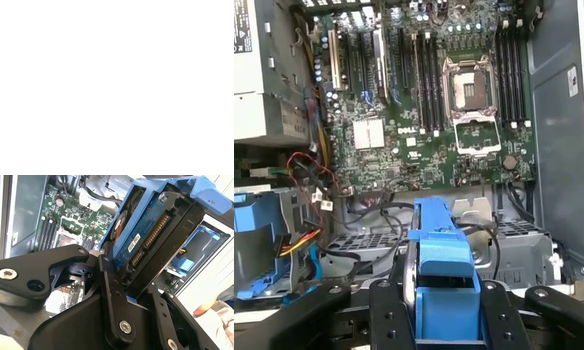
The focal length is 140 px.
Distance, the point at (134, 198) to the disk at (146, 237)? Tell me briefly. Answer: Around 7.3 cm.
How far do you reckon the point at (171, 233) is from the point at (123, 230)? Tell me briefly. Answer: Around 5.8 cm.
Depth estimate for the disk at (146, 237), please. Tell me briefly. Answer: Roughly 9.6 cm from the viewpoint.
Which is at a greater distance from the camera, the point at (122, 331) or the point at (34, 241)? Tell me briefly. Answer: It's the point at (34, 241).
